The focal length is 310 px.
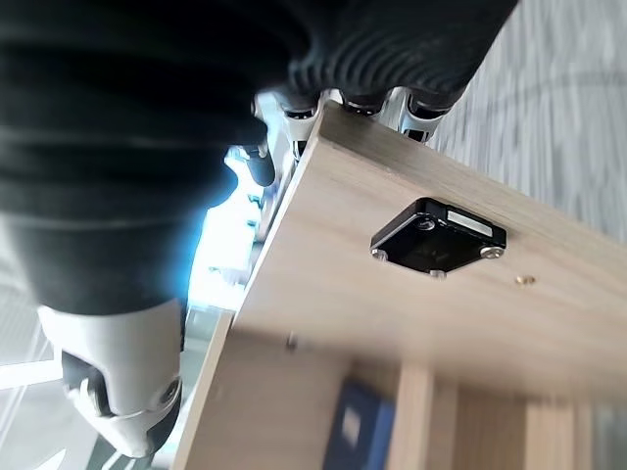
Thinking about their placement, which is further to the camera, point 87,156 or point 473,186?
point 473,186

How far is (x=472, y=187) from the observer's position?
0.117 meters

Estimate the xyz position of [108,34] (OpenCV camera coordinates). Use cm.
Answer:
(-2.9, -3.3, 4.7)

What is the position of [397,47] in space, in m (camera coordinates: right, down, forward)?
(0.020, -0.042, 0.064)

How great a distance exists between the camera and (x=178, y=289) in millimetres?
92

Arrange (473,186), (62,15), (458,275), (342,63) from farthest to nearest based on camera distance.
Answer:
(458,275) > (473,186) > (342,63) > (62,15)

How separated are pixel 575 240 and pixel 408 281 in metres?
0.081

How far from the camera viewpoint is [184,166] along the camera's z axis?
63mm

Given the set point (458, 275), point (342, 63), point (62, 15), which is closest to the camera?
point (62, 15)

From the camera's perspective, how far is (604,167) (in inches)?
31.95

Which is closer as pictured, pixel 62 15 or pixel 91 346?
pixel 62 15

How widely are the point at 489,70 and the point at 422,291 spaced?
168.2cm

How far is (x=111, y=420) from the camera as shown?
105 millimetres

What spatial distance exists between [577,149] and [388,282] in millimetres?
1086

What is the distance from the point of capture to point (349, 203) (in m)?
0.121

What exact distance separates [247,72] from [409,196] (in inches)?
2.83

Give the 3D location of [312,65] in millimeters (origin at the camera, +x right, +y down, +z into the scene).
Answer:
(3, -41, 69)

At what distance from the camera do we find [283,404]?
1.829ft

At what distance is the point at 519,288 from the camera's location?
168 mm

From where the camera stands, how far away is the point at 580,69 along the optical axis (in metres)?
0.963

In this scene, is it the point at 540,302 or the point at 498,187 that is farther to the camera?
the point at 540,302
